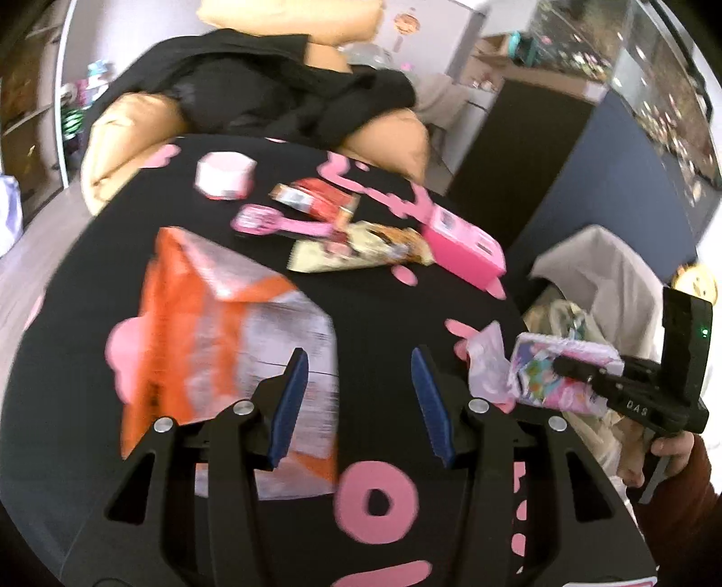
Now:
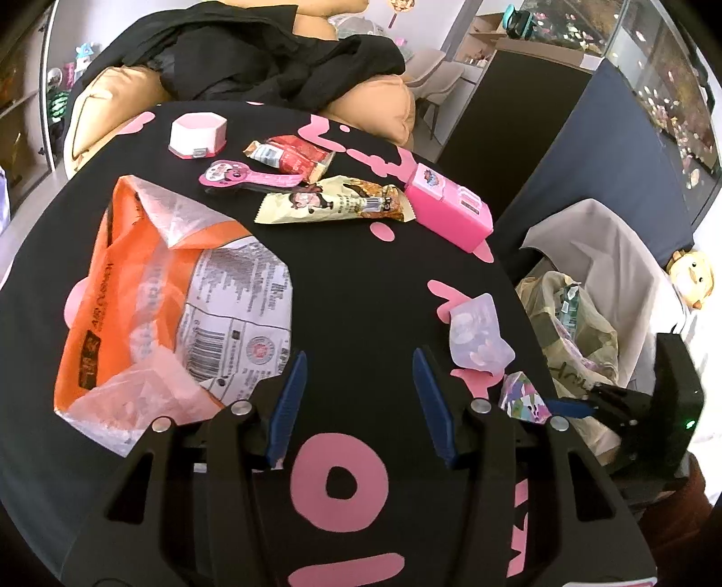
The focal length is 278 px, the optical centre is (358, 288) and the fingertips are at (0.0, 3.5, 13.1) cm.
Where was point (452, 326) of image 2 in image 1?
[469, 361]
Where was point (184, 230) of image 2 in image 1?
[233, 284]
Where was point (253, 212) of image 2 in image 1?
[284, 258]
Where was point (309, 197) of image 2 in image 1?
[340, 247]
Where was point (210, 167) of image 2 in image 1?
[241, 211]
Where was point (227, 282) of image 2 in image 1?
[275, 332]
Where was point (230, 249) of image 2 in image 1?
[277, 302]
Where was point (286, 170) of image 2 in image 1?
[314, 216]
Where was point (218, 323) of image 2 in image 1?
[270, 370]
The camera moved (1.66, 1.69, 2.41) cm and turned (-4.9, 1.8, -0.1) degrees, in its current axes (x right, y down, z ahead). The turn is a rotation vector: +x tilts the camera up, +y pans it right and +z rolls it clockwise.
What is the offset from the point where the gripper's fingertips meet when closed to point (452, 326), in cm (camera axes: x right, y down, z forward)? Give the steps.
In image 1: (469, 361)
Lens distortion: too large to triangulate
Depth: about 22.3 cm
Right of the camera: about 7.9 cm
Down from the camera: about 3.1 cm
From the fingertips = (right, down, depth) - fingertips = (7.9, 3.1, 22.3) - (0.0, 3.5, 13.1) = (7.9, -0.4, 9.2) cm
Between the fingers? no
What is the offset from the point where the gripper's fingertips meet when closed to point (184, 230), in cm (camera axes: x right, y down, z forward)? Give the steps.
In image 1: (233, 284)
Lens distortion: too large to triangulate
Depth: about 13.1 cm
Right of the camera: about -9.7 cm
Down from the camera: about -3.3 cm
From the fingertips = (right, down, depth) - fingertips = (-9.7, -3.3, 13.1) - (0.0, 3.5, 13.1) = (-9.7, -6.8, 0.0) cm
Between the fingers? no
